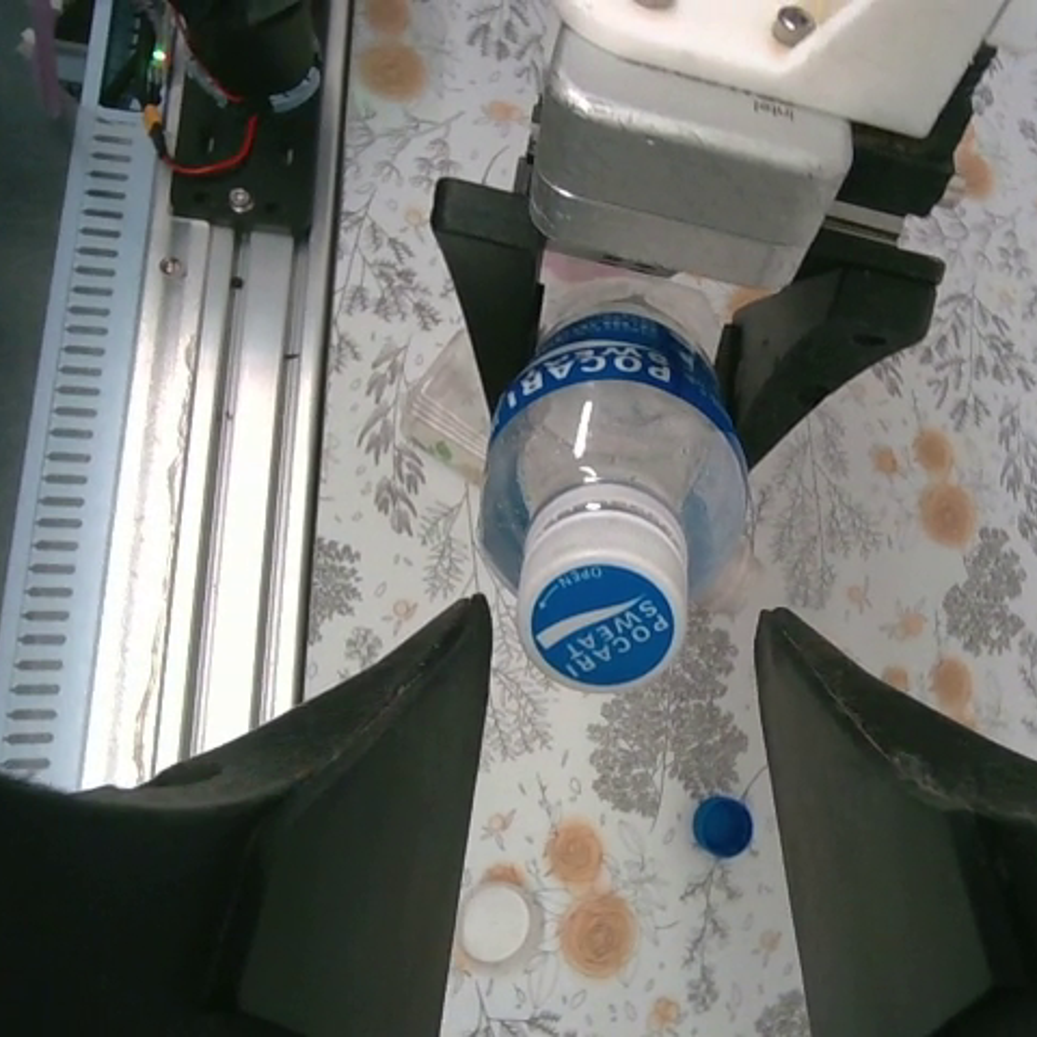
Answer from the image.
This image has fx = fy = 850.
Q1. Suppose the image is a map with north at the top. Is the small blue cap @ (722, 826) north of the white cap @ (601, 588)?
A1. no

Q2. Would the small blue cap @ (722, 826) need a longer hook than the white cap @ (601, 588) to pull it in to the camera?
A2. yes

Q3. With two side-by-side cameras at this spot, which would have the bigger pixel offset between views: the bottle @ (616, 476) or the small blue cap @ (722, 826)?
A3. the bottle

